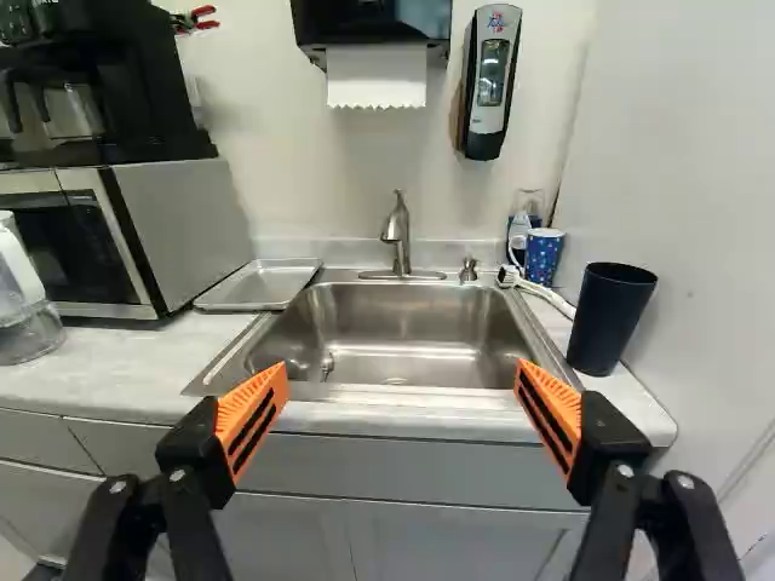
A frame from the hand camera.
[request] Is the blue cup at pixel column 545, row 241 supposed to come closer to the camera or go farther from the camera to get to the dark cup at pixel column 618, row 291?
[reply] closer
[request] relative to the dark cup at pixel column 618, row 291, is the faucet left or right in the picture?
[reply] left
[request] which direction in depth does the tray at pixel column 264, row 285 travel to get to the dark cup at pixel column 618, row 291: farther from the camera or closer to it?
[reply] closer
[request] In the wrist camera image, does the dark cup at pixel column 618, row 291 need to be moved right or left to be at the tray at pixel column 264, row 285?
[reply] left
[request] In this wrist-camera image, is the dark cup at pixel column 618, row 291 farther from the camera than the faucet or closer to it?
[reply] closer
